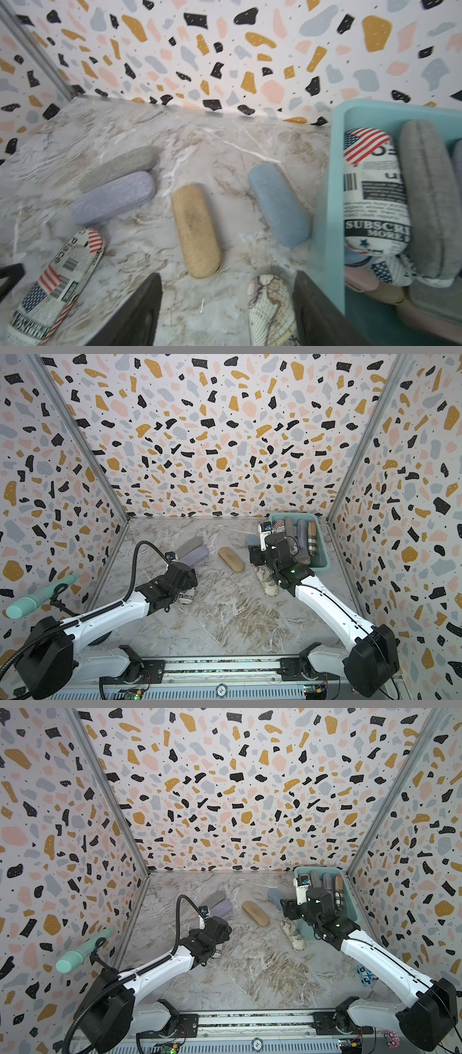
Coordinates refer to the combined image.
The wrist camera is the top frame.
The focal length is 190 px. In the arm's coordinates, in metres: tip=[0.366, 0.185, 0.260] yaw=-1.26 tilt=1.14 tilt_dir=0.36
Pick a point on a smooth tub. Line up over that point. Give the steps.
Smooth tub: at (422, 109)
Where the gripper would land: (245, 320)
Gap right in the image: about 0.231 m
Gap up in the image: about 0.187 m
Image right, in the arm's axes = (cos(yaw), sin(yaw)) = (cos(-1.26), sin(-1.26)) = (0.306, -0.952)
Image up, in the arm's axes = (-sin(yaw), cos(yaw)) = (0.952, 0.306)
Move = gap right * image right + gap up * image up = 0.231 * (0.306, -0.952) + 0.187 * (0.952, 0.306) = (0.249, -0.163) m
New position = tip + move = (0.366, 0.185) + (0.249, -0.163) = (0.615, 0.022) m
Length of the move = sqrt(0.249^2 + (-0.163)^2) = 0.298 m
Lined up to begin with (within 0.02 m)? 0.298 >= 0.02, so no
